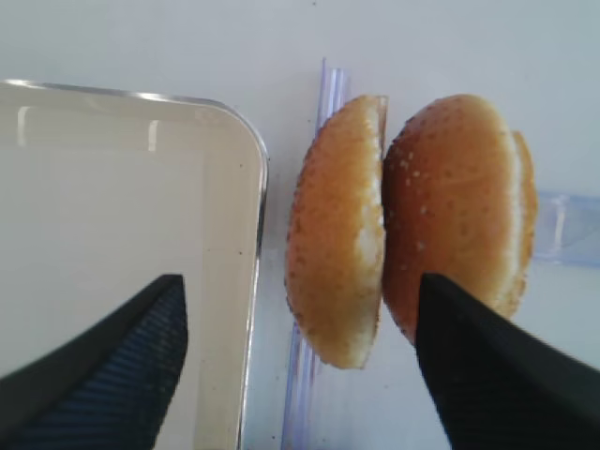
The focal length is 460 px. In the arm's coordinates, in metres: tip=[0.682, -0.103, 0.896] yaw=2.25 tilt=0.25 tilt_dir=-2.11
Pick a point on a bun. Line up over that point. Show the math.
Bun: at (336, 234)
Where the gripper would land: (304, 291)
Offset right in the picture ≈ 0.009 m
Offset up in the picture ≈ 0.017 m
Picture right, in the arm's axes = (cos(yaw), sin(yaw)) = (cos(2.25), sin(2.25)) = (-0.628, 0.778)
Picture up, in the arm's axes = (-sin(yaw), cos(yaw)) = (-0.778, -0.628)
Move = offset right × picture right + offset up × picture up = 0.009 × (-0.628, 0.778) + 0.017 × (-0.778, -0.628) = (-0.019, -0.004) m
Target = tip + move = (0.682, -0.103) + (-0.019, -0.004) = (0.663, -0.107) m
Length of the move = √((-0.019)² + (-0.004)²) = 0.019 m
Lined up to begin with (within 0.02 m)? 0.019 < 0.02, so yes
